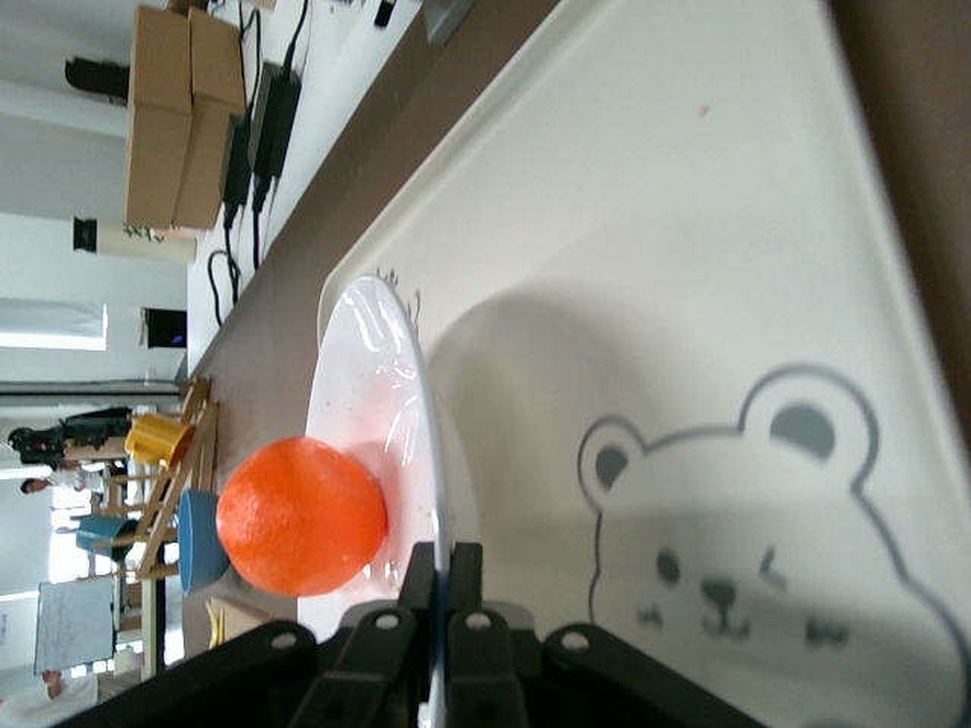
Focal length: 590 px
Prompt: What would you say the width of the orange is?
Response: ~2.5 in

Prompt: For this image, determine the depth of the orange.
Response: ~9.3 in

